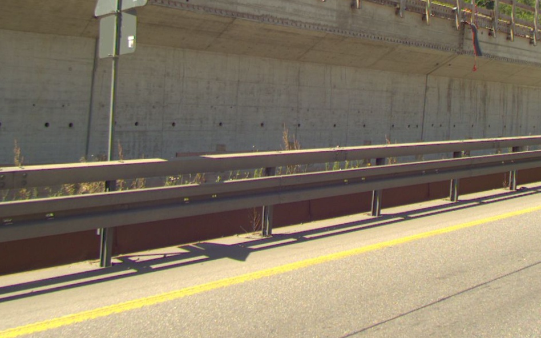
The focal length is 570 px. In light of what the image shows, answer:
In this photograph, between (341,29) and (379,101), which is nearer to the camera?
(341,29)

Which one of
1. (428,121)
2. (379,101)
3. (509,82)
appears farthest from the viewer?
(509,82)

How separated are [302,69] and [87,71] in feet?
16.8

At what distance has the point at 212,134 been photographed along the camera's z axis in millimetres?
11536

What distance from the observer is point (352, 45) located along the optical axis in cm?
1287

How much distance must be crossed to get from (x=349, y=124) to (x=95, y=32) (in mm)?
6923

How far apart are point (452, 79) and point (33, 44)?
12.4m

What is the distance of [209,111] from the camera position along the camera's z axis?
37.4 ft

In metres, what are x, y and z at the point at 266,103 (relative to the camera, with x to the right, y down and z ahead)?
(-0.07, -1.40, 12.38)

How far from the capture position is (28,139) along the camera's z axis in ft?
30.3

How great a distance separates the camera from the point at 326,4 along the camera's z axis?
1174cm

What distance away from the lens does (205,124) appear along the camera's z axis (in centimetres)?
1140

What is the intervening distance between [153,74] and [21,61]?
2359mm

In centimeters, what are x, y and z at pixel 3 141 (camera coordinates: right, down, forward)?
(-421, -42, 900)

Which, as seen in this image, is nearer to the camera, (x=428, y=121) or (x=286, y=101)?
(x=286, y=101)

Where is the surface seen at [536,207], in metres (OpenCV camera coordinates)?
(4.02, 0.55, 8.62)

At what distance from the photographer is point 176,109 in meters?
10.9

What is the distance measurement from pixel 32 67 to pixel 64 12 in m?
1.05

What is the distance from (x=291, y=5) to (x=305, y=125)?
3031mm

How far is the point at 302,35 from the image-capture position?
11.8m

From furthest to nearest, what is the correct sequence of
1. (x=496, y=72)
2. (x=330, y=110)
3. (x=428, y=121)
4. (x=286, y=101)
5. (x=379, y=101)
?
(x=496, y=72)
(x=428, y=121)
(x=379, y=101)
(x=330, y=110)
(x=286, y=101)

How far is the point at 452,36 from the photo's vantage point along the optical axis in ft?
49.1

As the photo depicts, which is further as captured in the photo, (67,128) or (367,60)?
(367,60)
